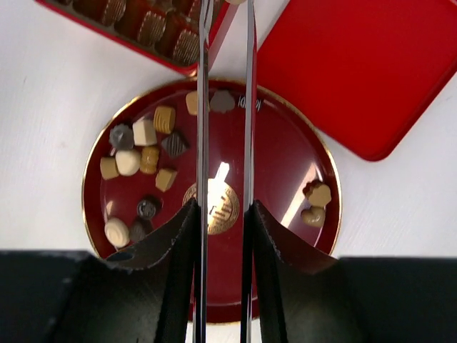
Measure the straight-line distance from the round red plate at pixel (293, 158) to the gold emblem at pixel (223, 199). roughly 9.7 cm
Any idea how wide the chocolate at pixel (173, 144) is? roughly 2.4 cm
